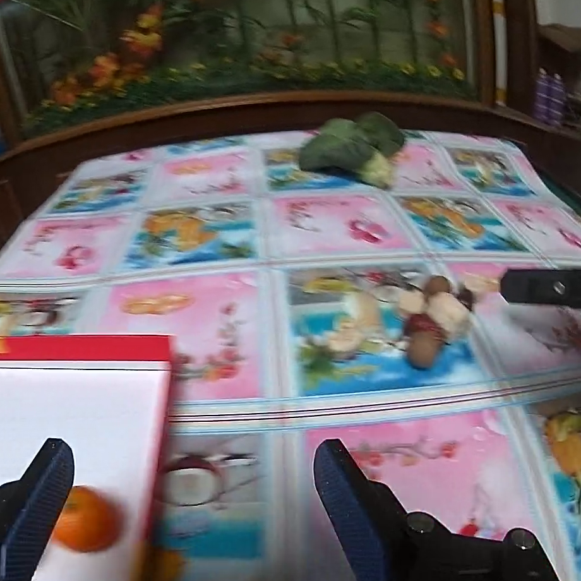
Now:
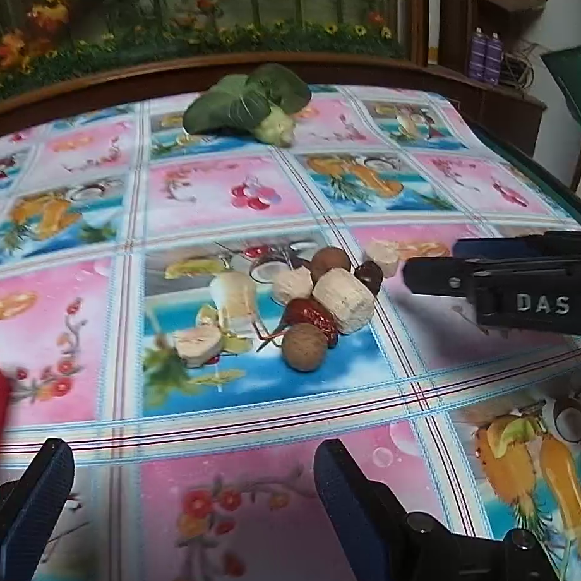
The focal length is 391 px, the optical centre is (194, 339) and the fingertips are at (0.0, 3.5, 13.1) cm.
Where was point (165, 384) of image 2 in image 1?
[316, 373]
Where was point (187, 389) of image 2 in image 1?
[334, 377]
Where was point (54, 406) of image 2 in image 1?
[223, 385]
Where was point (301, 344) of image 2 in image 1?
[420, 348]
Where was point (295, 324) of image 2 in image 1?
[413, 333]
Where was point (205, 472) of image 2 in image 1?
[354, 438]
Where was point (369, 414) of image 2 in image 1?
[468, 402]
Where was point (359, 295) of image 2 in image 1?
[461, 314]
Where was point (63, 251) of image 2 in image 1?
[208, 263]
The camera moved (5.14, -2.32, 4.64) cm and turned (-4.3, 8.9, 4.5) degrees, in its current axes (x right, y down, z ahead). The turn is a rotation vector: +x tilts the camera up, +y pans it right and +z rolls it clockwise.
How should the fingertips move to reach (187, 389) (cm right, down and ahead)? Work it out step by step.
In image 1: (334, 377)
Lens distortion: too large to triangulate
Depth by eye ≈ 18.2 cm
Right of the camera = (x - centre x) · depth / focal length = (187 - 194) · 18.2 / 391 = -0.3 cm
Down from the camera = (y - centre y) · depth / focal length = (389 - 339) · 18.2 / 391 = 2.3 cm
Offset = (right, down, depth) - fingertips = (-0.3, 2.3, 18.2) - (0.0, 3.5, 13.1) = (-0.3, -1.2, 5.1) cm
If I closed now, would that point be between the fingertips? no
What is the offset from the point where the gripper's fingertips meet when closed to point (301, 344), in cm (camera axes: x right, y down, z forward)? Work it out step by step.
In image 1: (420, 348)
Lens distortion: too large to triangulate
Depth by eye ≈ 17.0 cm
Right of the camera = (x - centre x) · depth / focal length = (301 - 194) · 17.0 / 391 = 4.7 cm
Down from the camera = (y - centre y) · depth / focal length = (344 - 339) · 17.0 / 391 = 0.2 cm
Offset = (right, down, depth) - fingertips = (4.7, 0.2, 17.0) - (0.0, 3.5, 13.1) = (4.7, -3.3, 3.9) cm
If I closed now, would that point be between the fingertips? no
